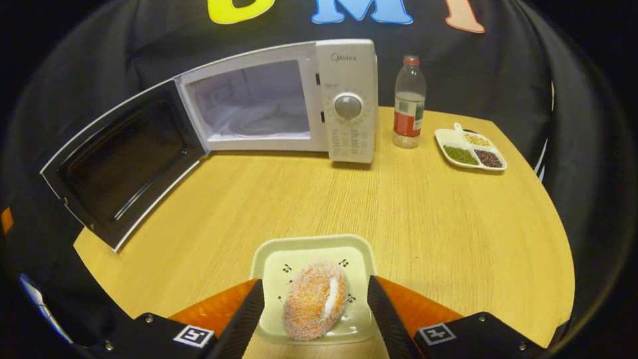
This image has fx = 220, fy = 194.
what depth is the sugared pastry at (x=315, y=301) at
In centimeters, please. 17.9
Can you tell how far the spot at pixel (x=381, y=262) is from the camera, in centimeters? 24.1
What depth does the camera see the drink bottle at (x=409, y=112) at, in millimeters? 375
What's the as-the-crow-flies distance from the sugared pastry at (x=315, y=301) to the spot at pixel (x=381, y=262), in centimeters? 10.5
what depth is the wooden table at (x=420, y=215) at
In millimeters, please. 289
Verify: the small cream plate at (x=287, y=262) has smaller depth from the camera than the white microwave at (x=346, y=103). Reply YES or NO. YES.
